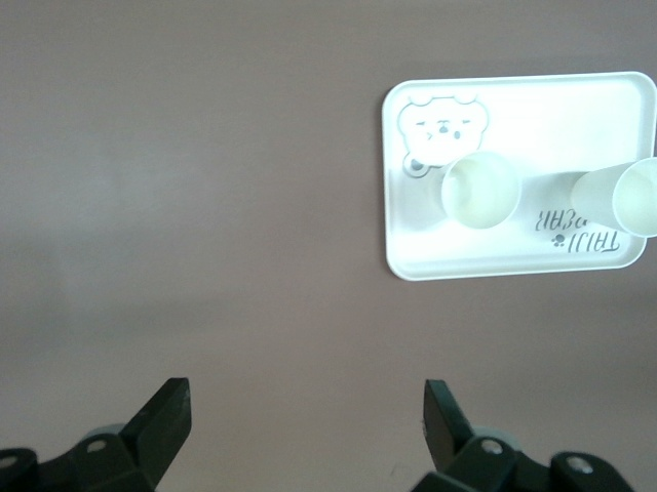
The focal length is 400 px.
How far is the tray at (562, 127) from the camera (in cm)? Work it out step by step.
Physical size ≈ 22.2 cm
Opposite edges: (517, 77), (525, 273)
Size in pixels = √((525 - 517)² + (273 - 77)²) = 196 px
Distance from the camera = focal length × physical size / size in pixels = 400 × 22.2 / 196 = 45.3 cm
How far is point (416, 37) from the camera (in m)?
0.430
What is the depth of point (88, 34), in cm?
41.8
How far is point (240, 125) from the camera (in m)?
0.438
